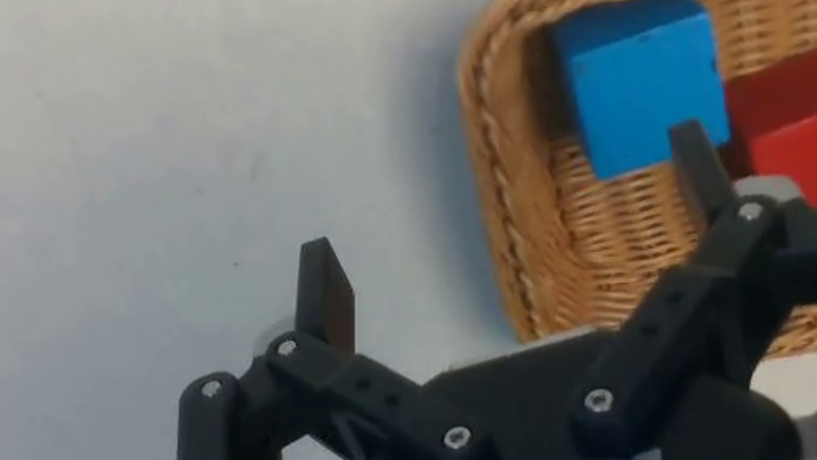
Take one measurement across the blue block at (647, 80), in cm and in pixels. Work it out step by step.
Actual span ≈ 5.0 cm
Opposite edges: (570, 100), (715, 63)
Span in the image = √((715 − 570)² + (100 − 63)²) = 150 px
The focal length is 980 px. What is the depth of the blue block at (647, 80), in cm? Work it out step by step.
Distance from the camera = focal length × actual span ÷ span in the image = 980 × 5.0 ÷ 150 = 32.7 cm
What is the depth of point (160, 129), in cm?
43.2
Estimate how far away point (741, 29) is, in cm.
39.3
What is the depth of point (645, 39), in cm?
34.1
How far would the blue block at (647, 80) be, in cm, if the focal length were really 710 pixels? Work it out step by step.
Distance from the camera = focal length × actual span ÷ span in the image = 710 × 5.0 ÷ 150 = 23.7 cm
